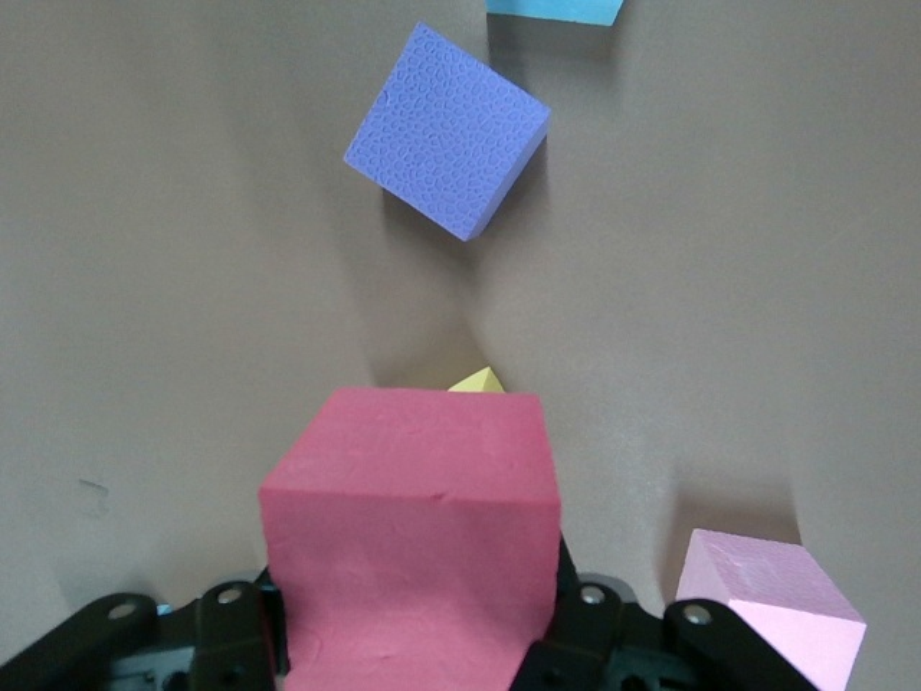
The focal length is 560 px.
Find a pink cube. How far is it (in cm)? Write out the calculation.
Position in the image: (410, 510)
Opposite edges: (266, 539), (559, 539)
Span in pixels = 559 - 266 = 293 px
Physical span ≈ 6.0 cm
Distance = focal length * physical span / span in pixels = 560 * 6.0 / 293 = 11.5 cm
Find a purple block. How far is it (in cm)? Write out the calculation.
Position in the image: (449, 133)
Opposite edges: (401, 199), (489, 68)
Span in pixels = sqrt((489 - 401)^2 + (199 - 68)^2) = 158 px
Physical span ≈ 6.0 cm
Distance = focal length * physical span / span in pixels = 560 * 6.0 / 158 = 21.3 cm
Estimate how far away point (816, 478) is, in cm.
29.3
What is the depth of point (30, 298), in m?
0.323
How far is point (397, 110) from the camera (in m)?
0.218
